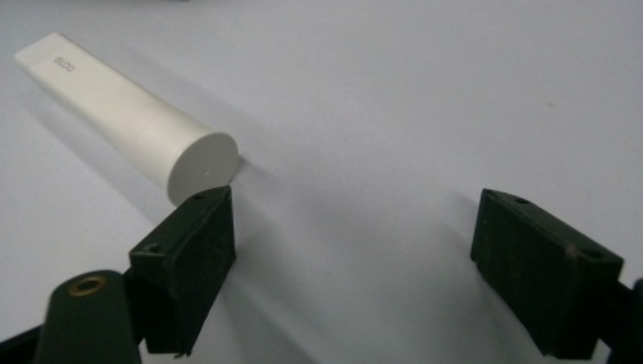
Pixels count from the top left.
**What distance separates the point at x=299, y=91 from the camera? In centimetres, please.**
13.6 centimetres

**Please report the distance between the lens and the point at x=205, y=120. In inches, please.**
5.1 inches

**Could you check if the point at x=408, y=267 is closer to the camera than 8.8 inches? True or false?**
true

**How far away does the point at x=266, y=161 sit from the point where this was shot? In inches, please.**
4.7 inches

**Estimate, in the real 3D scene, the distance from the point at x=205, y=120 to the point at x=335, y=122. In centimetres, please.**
5.1 centimetres

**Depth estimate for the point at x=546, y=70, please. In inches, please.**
5.6 inches

